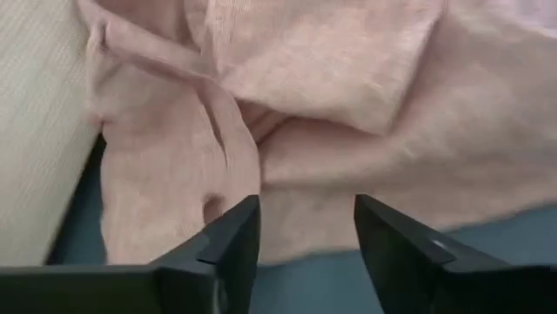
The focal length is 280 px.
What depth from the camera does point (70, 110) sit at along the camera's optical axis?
227 mm

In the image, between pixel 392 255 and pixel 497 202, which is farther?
pixel 497 202

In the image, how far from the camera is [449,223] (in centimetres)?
17.2

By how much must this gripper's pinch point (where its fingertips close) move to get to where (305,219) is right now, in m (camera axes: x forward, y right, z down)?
(0.083, 0.006, 0.021)

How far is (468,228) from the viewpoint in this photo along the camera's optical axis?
0.556ft

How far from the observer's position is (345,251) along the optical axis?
0.594 feet

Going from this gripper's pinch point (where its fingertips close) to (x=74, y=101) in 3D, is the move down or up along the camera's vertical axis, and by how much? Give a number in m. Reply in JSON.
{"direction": "up", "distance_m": 0.067}

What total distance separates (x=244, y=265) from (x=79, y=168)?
0.22m

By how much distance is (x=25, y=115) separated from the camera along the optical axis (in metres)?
0.19

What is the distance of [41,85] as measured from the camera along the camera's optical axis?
0.20m

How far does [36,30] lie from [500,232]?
33.3cm

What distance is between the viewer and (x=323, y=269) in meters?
0.18

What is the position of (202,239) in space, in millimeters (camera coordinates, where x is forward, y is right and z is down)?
(70, -20, 20)

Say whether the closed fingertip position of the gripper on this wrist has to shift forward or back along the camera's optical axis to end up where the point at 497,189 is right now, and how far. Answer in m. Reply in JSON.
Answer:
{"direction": "forward", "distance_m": 0.063}

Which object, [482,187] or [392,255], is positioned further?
[482,187]

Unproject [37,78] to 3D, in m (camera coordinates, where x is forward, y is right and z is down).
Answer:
(0.200, -0.175, -0.058)

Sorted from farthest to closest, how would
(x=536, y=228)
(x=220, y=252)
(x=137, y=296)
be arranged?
(x=536, y=228)
(x=220, y=252)
(x=137, y=296)

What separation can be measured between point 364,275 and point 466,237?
6.5cm

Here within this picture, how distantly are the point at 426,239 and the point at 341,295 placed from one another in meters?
0.12

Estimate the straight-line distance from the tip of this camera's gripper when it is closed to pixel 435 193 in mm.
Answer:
112

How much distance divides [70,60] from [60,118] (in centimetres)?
4.8

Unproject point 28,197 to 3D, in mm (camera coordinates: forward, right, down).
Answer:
(197, -179, 26)

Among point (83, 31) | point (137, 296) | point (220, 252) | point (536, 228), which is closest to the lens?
point (137, 296)

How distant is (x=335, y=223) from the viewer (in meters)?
0.19

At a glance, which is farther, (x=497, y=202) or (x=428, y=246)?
(x=497, y=202)

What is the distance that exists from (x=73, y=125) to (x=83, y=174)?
4.4cm

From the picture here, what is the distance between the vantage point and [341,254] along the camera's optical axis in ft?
0.59
